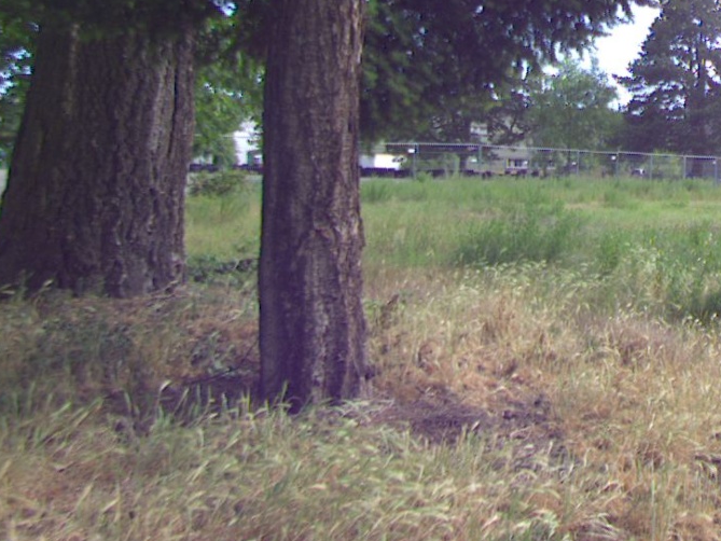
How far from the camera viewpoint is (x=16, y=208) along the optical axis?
6.82 metres

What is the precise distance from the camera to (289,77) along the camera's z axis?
4.71 metres

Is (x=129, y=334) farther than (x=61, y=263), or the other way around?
(x=61, y=263)

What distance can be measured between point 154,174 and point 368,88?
221cm

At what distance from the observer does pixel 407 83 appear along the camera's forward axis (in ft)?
16.7

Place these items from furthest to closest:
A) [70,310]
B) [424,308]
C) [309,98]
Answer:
[424,308] → [70,310] → [309,98]

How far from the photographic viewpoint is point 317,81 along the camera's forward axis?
469 cm

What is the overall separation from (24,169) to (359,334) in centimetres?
228

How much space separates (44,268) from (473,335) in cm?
252

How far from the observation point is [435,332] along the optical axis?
611 cm

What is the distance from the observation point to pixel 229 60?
232 inches

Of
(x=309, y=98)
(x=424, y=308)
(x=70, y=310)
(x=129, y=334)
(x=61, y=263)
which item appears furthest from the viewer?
(x=424, y=308)

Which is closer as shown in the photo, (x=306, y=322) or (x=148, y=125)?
(x=306, y=322)

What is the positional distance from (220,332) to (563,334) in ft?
9.15

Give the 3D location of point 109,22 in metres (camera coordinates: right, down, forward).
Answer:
(-1.19, -1.18, 5.51)

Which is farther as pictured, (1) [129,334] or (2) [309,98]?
(1) [129,334]

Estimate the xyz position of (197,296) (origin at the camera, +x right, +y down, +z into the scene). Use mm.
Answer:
(-923, 138, 6728)

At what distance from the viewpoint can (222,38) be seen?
5853 mm

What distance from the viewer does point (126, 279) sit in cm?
680

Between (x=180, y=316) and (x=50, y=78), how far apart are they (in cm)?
167

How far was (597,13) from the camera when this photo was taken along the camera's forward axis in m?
5.33

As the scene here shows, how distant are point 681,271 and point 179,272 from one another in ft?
13.9

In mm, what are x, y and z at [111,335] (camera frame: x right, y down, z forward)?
(-1174, 295, 5673)
